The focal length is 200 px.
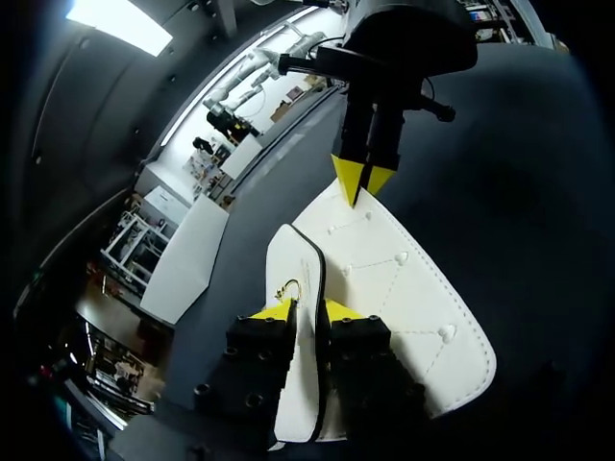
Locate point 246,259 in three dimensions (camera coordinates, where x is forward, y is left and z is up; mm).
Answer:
(389, 120, -62)

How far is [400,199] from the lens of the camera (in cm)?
19.8

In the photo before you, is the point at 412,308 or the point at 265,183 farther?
the point at 265,183

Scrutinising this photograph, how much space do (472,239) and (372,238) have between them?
0.276 feet

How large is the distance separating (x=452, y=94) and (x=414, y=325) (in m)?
0.360

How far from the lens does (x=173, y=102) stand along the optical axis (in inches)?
135.88

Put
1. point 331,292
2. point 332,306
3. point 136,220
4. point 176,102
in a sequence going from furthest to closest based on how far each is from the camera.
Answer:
point 176,102 > point 136,220 > point 331,292 > point 332,306

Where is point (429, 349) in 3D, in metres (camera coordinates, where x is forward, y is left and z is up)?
(0.065, -0.053, -0.053)

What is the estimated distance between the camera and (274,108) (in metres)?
4.255

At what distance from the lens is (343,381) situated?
0.055 m

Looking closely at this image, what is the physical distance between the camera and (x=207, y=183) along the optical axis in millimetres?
4878

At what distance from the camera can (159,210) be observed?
3.490 meters

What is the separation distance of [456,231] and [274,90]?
525.9 centimetres

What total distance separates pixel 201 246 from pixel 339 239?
511 mm

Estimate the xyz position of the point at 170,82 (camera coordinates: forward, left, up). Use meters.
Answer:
(3.097, 3.312, 3.560)

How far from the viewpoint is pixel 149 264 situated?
2.658 m

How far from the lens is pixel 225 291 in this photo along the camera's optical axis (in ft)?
1.239

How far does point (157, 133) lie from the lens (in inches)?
145.44

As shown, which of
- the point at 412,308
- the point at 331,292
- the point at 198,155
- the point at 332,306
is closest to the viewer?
the point at 412,308

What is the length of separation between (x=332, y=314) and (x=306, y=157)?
1.568 feet

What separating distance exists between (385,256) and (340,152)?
3.10 inches

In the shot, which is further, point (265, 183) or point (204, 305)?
point (265, 183)

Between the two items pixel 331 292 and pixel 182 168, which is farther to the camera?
pixel 182 168
